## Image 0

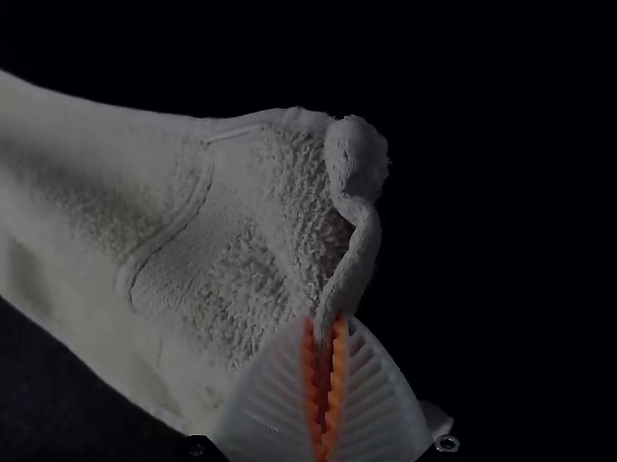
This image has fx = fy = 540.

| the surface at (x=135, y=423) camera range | 25.8 centimetres. |
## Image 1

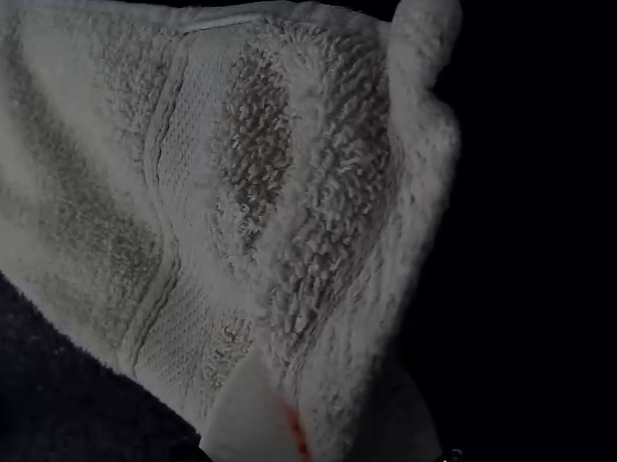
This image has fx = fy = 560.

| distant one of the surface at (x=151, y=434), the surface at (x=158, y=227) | The surface at (x=151, y=434). |
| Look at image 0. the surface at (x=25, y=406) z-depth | 30.8 centimetres. |
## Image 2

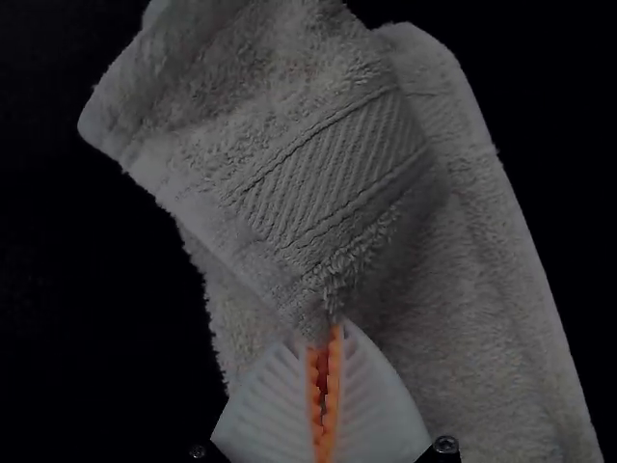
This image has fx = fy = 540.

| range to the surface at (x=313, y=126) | 13.2 centimetres. |
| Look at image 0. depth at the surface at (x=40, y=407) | 30.0 centimetres. |
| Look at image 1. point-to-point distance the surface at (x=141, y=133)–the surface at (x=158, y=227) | 2.6 centimetres. |
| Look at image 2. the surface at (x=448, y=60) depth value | 16.3 centimetres. |
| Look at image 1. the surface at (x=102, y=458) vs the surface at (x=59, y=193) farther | The surface at (x=102, y=458). |
